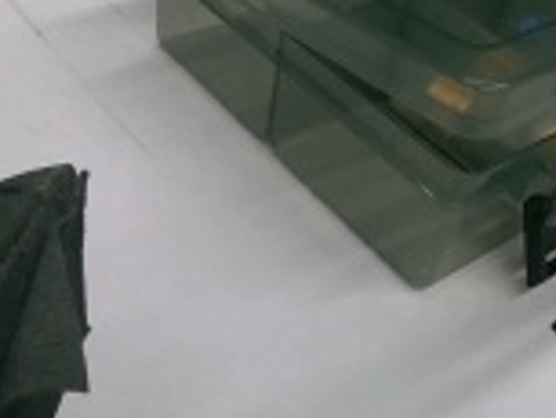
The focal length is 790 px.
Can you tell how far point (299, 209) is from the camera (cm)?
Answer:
It's 22 cm away.
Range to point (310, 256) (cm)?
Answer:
20 cm.
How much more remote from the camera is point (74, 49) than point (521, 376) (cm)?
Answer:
Around 7 cm, I think.
